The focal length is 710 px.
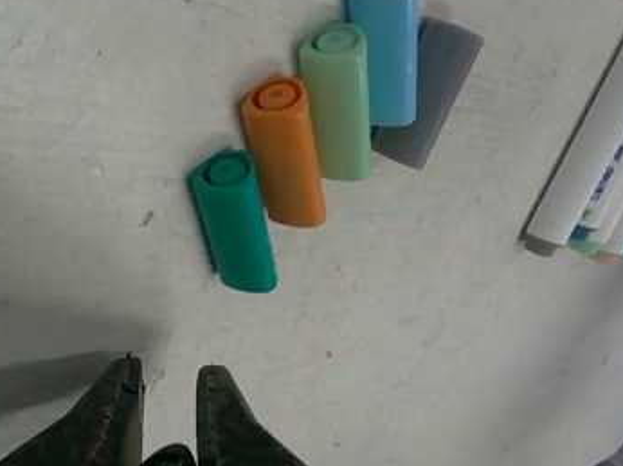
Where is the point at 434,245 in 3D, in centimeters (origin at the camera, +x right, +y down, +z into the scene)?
(3.6, 0.4, 21.9)

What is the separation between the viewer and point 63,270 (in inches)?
4.85

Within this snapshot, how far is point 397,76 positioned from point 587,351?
1.061 ft

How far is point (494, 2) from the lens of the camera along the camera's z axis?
0.572 ft

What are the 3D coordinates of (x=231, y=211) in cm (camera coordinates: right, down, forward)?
(-1.5, -0.4, 13.4)

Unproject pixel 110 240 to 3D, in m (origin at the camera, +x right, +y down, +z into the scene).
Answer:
(-0.037, 0.001, 0.127)

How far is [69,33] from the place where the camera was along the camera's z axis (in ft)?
0.33

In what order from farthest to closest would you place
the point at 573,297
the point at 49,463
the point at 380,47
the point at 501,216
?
1. the point at 573,297
2. the point at 501,216
3. the point at 380,47
4. the point at 49,463

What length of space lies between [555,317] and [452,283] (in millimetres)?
121

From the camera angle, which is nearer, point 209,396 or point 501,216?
point 209,396

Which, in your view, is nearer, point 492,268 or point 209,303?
point 209,303

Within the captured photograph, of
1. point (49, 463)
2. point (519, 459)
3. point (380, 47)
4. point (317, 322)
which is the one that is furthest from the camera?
point (519, 459)

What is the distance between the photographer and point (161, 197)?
0.13 meters

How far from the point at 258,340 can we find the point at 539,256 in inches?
5.71

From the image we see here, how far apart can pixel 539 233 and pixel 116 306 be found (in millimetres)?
165

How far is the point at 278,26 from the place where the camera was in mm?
131

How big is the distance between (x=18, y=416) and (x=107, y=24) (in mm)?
79

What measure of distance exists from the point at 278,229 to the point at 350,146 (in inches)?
1.06

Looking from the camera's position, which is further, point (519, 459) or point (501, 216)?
point (519, 459)

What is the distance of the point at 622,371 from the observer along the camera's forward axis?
1.700 ft

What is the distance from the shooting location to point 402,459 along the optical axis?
0.31 m

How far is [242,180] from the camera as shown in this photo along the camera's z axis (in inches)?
5.14

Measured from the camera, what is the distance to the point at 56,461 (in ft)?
0.28
